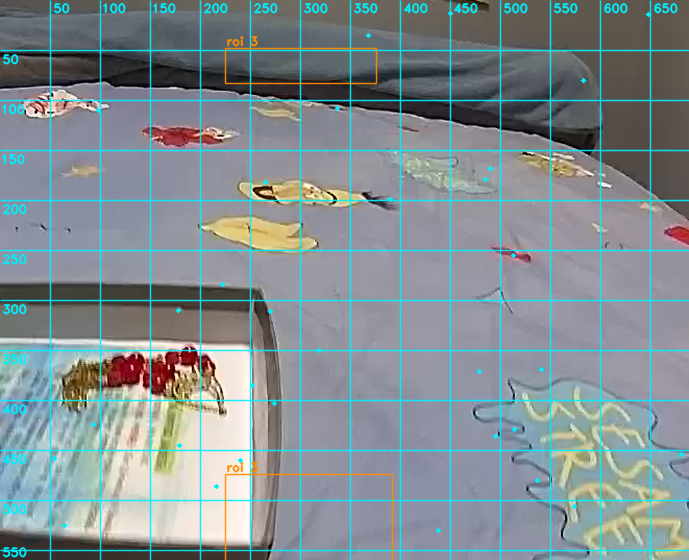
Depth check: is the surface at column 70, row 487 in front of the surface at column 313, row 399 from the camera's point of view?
Yes
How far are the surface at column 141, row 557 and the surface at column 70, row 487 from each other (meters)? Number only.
0.081
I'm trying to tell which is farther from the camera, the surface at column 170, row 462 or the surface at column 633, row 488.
surface at column 633, row 488
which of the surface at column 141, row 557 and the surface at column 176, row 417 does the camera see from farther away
surface at column 176, row 417
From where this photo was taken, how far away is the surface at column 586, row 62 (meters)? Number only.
2.379
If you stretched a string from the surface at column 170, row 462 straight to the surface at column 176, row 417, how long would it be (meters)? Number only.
0.033
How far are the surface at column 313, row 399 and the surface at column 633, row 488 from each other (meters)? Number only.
0.180
